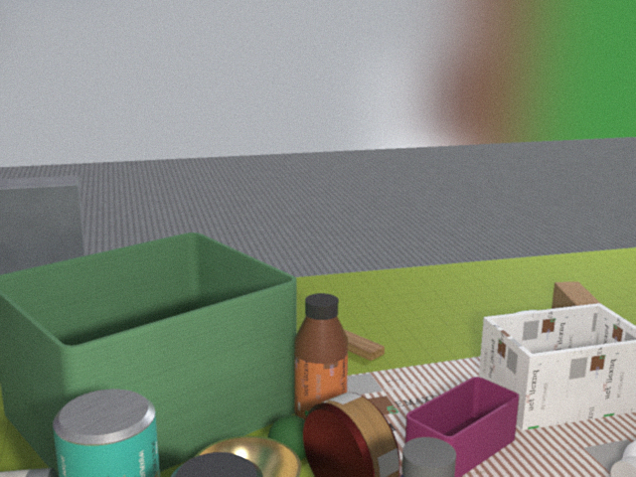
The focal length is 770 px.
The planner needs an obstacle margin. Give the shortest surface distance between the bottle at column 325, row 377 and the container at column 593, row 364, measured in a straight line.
153 millimetres
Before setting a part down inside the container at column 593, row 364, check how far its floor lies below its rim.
71 millimetres
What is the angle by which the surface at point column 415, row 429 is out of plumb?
1 deg
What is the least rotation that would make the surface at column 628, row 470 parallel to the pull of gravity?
1 deg
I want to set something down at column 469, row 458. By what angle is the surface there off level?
90 deg
